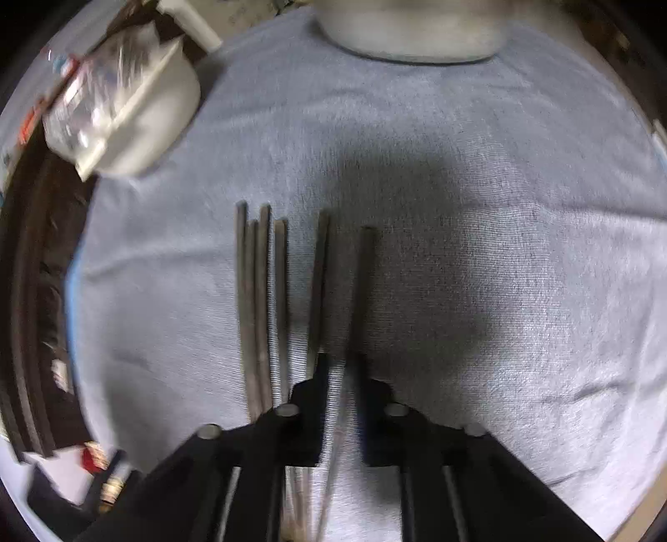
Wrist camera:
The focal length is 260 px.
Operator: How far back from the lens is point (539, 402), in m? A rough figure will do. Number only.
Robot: 0.10
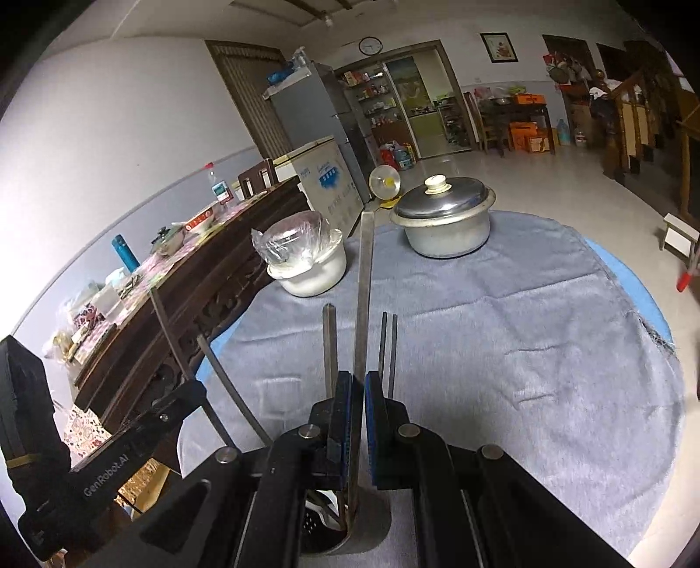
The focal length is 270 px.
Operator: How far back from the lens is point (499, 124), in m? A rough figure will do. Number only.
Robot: 2.81
